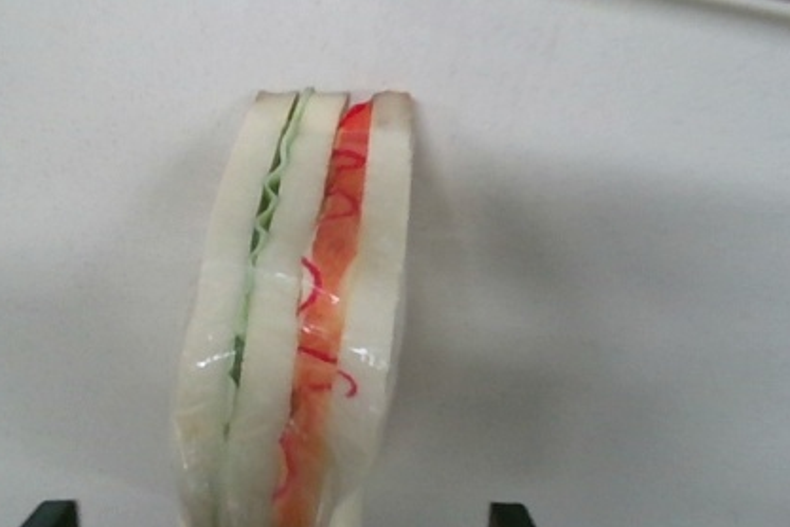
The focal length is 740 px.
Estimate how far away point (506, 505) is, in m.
0.14
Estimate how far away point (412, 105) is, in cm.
20.8
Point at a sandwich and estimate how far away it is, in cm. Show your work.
Pixel: (287, 385)
Edges: (175, 393), (385, 423)
Size in pixels = √((385 − 175)² + (423 − 393)²) = 212 px
Real size ≈ 4.4 cm
Distance = focal length × real size ÷ size in pixels = 740 × 4.4 ÷ 212 = 15.4 cm
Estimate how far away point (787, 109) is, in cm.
20.1
